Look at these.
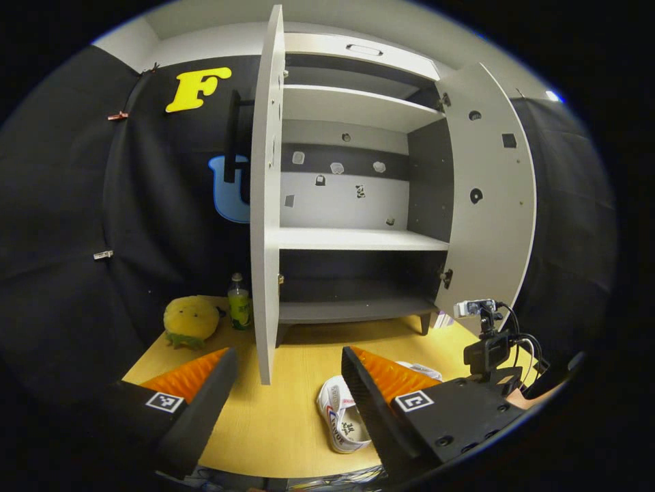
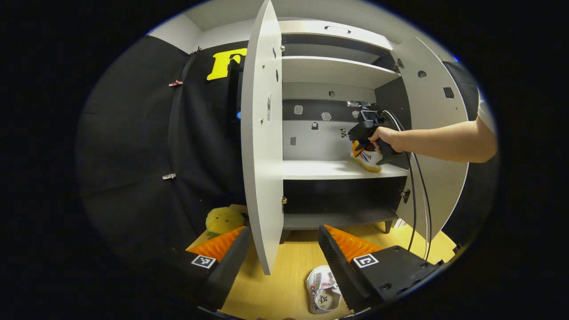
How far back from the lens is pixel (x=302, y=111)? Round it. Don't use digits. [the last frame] Sixty-four centimetres
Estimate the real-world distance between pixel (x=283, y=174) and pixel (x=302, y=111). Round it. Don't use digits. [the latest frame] Forty centimetres
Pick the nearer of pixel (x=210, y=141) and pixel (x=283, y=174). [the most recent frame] Pixel (x=283, y=174)
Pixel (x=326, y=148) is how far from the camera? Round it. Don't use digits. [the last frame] Sixty-six centimetres
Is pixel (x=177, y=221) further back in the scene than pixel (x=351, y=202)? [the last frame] Yep
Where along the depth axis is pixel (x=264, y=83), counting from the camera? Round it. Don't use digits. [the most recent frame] Eighteen centimetres
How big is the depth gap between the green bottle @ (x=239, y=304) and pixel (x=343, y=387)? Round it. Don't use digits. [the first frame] Twenty-one centimetres
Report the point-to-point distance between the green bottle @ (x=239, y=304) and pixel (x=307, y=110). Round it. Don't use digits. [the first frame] Seventy-two centimetres
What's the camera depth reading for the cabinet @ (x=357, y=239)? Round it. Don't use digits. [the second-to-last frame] Fifty-five centimetres
